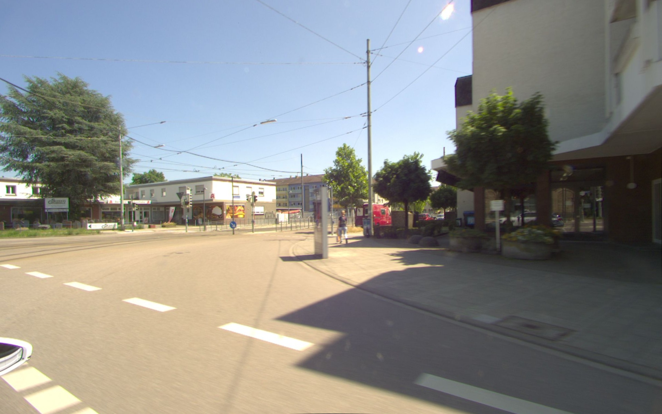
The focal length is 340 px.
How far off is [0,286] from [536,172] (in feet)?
45.3

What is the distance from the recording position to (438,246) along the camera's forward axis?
13364 millimetres

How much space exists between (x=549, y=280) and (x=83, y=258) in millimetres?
14792

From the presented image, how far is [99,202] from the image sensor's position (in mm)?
43911

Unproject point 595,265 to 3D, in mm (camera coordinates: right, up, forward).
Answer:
(6500, -1232, 8342)

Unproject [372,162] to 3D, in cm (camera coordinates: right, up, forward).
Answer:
(261, 313, 2172)

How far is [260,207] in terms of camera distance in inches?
2301

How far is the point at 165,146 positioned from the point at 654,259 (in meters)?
36.9

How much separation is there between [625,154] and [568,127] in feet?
7.03

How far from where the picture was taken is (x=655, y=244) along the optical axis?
1181 cm

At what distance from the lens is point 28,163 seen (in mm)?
36557

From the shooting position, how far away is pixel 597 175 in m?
14.1

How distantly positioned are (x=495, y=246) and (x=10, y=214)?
59.1m

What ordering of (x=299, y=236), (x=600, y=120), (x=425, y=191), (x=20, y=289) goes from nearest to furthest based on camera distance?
(x=20, y=289), (x=600, y=120), (x=425, y=191), (x=299, y=236)

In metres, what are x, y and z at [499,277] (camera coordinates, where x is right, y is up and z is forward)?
(3.64, -1.33, 7.35)

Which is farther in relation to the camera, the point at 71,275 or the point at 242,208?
the point at 242,208

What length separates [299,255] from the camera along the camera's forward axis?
1280 cm

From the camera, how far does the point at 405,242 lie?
16.0 m

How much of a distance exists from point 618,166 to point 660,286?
867cm

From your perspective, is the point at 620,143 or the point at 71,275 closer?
the point at 71,275

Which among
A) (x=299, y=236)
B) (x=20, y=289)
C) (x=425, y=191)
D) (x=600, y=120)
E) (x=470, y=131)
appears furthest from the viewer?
(x=299, y=236)

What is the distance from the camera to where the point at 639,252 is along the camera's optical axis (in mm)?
10596
